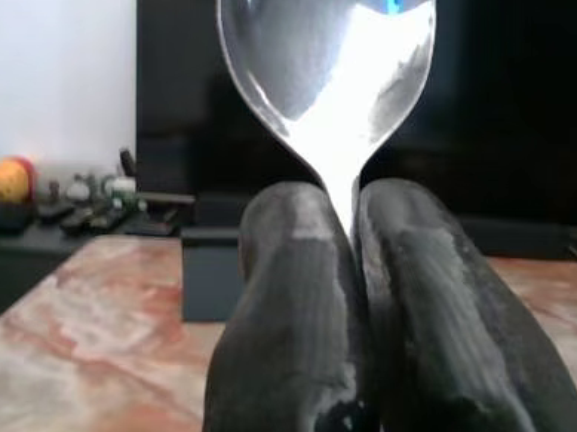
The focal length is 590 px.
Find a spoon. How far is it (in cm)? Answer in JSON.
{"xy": [324, 21], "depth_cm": 10.8}
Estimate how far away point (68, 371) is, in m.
0.438
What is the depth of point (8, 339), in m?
0.483
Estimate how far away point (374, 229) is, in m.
0.081
